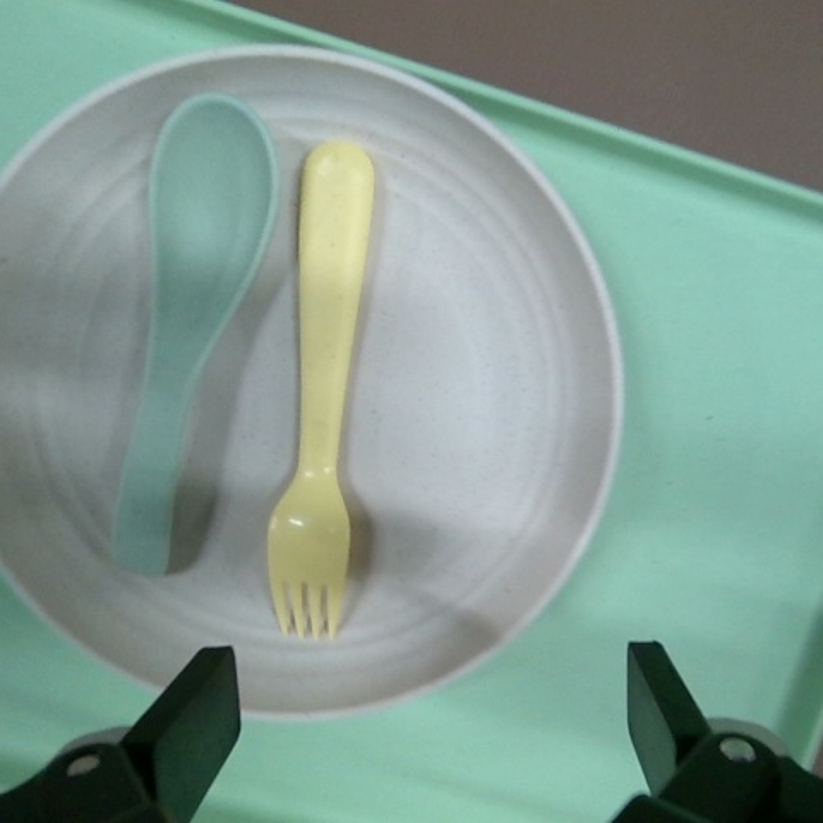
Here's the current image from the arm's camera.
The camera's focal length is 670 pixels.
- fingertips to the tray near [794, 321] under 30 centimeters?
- yes
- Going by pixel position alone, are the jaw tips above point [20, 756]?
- yes
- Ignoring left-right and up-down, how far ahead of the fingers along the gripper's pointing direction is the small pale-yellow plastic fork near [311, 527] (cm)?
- 5.2 centimeters
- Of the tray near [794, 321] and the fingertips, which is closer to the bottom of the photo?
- the fingertips
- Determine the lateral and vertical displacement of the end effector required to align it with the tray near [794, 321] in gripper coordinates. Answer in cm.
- right 11.8 centimeters / up 8.4 centimeters
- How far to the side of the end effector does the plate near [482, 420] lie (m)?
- right 0.013 meters
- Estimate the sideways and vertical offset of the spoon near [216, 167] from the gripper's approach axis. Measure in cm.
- left 6.5 centimeters / up 12.8 centimeters
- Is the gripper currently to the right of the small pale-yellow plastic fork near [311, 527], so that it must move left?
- yes
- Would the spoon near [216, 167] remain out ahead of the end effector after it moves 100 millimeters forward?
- no
